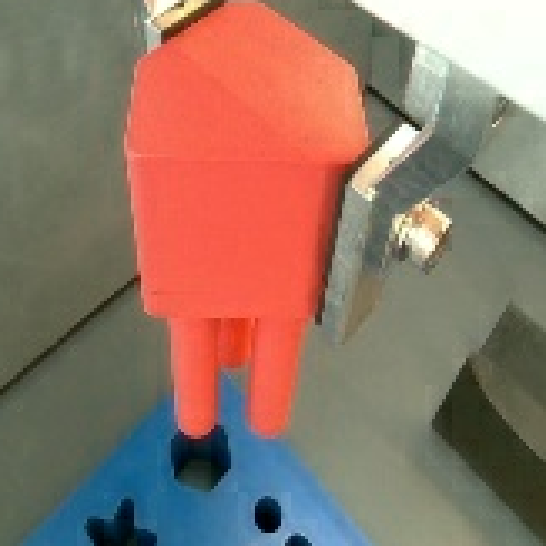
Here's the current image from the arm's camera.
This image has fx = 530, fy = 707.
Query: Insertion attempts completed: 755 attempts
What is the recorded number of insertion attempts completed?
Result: 755 attempts
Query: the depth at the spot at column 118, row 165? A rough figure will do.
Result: 18 inches
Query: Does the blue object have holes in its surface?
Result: Yes, it does.
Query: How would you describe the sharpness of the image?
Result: Somewhat soft and low-resolution.
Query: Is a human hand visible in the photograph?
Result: No, there is no human hand visible in the photograph.
